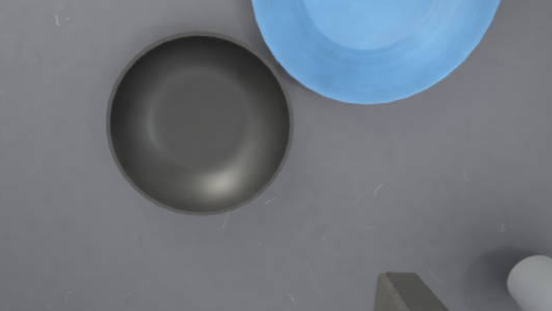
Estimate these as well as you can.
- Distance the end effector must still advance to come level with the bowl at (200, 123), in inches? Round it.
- 10 inches
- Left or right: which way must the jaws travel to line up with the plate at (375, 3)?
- right
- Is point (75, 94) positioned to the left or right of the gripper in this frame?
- left
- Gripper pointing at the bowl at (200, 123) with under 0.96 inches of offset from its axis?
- yes
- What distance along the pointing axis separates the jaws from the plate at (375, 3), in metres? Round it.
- 0.26 metres
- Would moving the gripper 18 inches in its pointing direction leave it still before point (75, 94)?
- no
